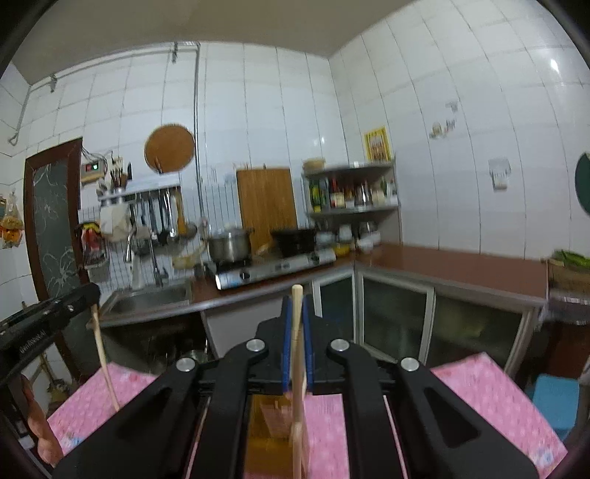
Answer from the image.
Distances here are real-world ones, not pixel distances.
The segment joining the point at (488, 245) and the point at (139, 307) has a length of 79.1 in.
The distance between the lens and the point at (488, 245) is 40.5 in.
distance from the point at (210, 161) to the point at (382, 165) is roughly 49.9 in
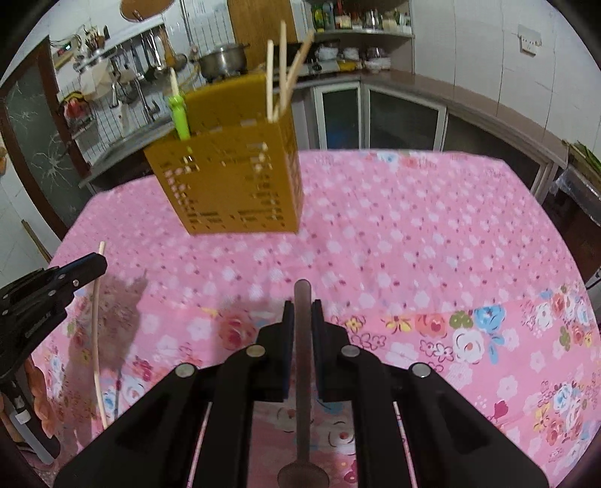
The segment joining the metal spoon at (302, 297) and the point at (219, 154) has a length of 6.1 in.
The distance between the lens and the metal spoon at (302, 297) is 4.8 in.
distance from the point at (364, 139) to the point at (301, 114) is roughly 17.1 in
